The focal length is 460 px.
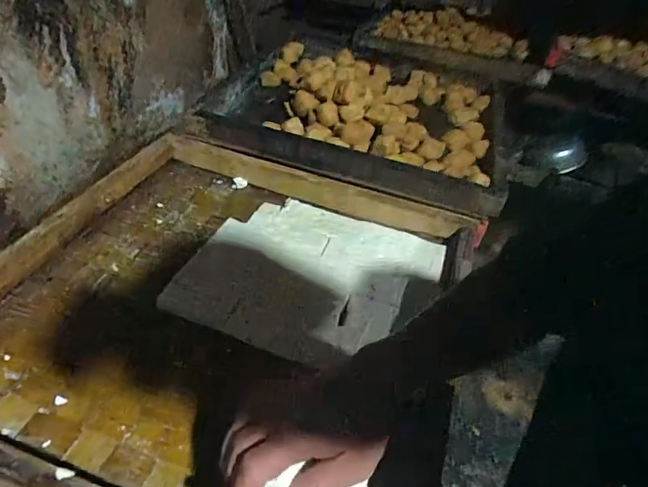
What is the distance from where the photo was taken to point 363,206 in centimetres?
81.8

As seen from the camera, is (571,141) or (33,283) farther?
(571,141)

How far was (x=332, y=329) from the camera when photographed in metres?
0.64

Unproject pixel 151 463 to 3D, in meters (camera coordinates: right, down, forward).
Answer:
(-0.180, 0.228, 0.480)

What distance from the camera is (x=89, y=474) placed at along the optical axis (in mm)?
452

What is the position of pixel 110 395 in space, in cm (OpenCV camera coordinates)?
(-24.3, 17.3, 52.5)

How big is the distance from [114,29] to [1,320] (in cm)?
82.5

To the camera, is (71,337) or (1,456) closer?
(1,456)

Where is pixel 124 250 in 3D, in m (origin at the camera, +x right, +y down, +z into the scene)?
(-0.303, 0.011, 0.703)

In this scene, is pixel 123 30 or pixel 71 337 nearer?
pixel 71 337

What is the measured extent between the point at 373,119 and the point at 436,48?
581 millimetres

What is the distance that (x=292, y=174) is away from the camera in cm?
85.2

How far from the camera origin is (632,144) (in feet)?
4.51

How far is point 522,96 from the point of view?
123.9 cm

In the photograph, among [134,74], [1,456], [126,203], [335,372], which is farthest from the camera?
[134,74]

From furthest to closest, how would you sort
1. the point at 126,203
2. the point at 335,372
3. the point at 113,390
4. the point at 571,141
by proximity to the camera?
1. the point at 571,141
2. the point at 126,203
3. the point at 335,372
4. the point at 113,390

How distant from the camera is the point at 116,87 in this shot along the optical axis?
114.9cm

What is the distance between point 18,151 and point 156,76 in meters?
0.46

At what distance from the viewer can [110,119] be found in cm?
115.9

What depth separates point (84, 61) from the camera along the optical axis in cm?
105.5

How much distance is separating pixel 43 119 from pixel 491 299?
3.208ft

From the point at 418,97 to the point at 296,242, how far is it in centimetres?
57.6

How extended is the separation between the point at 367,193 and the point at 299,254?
17.7cm
